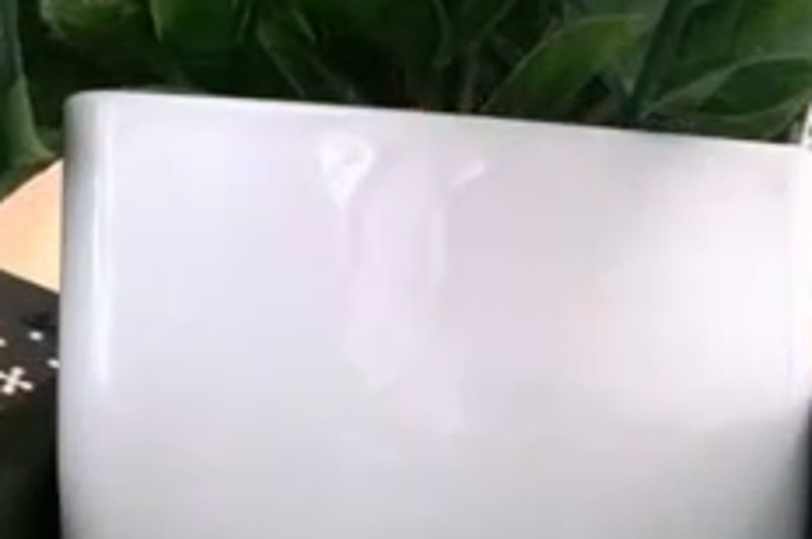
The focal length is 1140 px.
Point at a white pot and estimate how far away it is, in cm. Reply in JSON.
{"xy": [435, 358], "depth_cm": 7.6}
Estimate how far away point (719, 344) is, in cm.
8.2
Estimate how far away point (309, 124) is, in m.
0.07
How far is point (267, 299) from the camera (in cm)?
7.6
